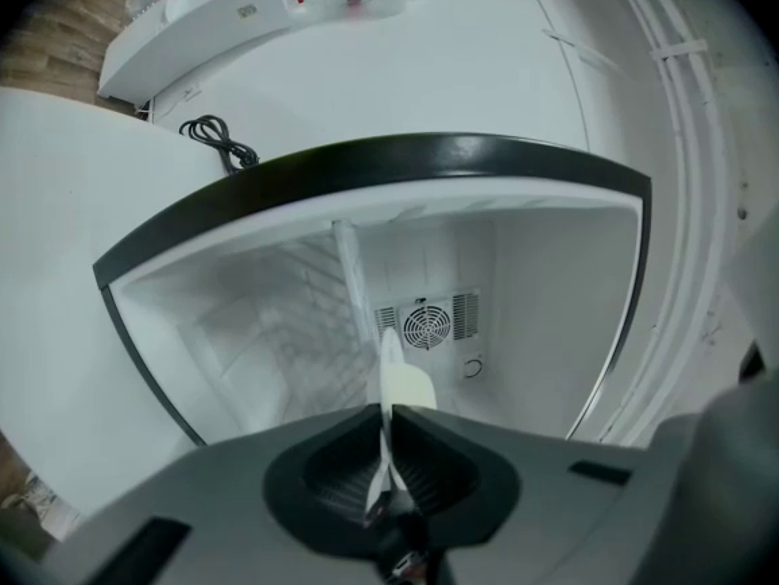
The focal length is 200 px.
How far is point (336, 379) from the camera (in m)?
0.365
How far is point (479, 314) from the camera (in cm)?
34.3
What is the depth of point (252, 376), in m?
0.225
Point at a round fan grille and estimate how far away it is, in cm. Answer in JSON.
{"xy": [426, 326], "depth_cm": 32.5}
